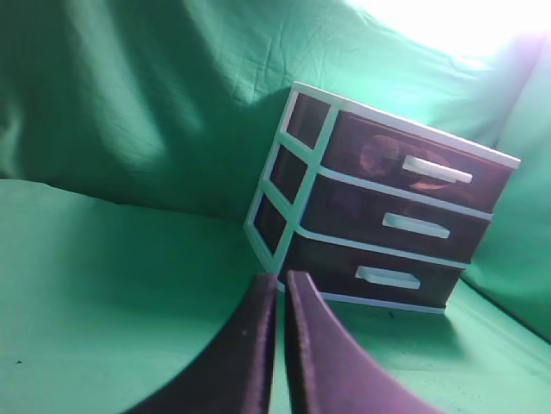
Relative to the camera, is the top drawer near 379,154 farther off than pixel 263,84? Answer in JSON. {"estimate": false}
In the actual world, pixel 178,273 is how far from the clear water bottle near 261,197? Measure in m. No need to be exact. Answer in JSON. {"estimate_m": null}
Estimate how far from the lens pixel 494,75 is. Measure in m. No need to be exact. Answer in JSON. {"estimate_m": 0.89}
